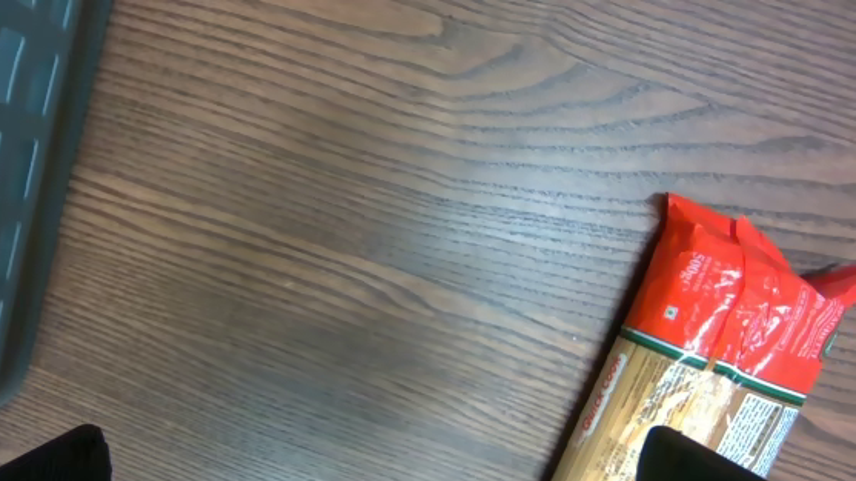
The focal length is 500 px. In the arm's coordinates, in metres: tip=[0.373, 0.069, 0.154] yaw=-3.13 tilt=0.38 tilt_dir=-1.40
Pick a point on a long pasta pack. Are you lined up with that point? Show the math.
Long pasta pack: at (727, 332)
Where the gripper would land: (384, 319)
Error right in the image ≈ 0.152 m
Error up in the image ≈ 0.002 m
Image right, in the arm's axes = (cos(yaw), sin(yaw)) = (cos(-3.13), sin(-3.13)) = (-1.000, -0.012)
Image up, in the arm's axes = (-sin(yaw), cos(yaw)) = (0.012, -1.000)
Move = error right · image right + error up · image up = 0.152 · (-1.000, -0.012) + 0.002 · (0.012, -1.000) = (-0.152, -0.004) m
Goal = tip + move = (0.373, 0.069) + (-0.152, -0.004) = (0.221, 0.065) m
Length of the move = √((-0.152)² + (-0.004)²) = 0.152 m
Lined up (within 0.02 m)? 0.152 ≥ 0.02, so no
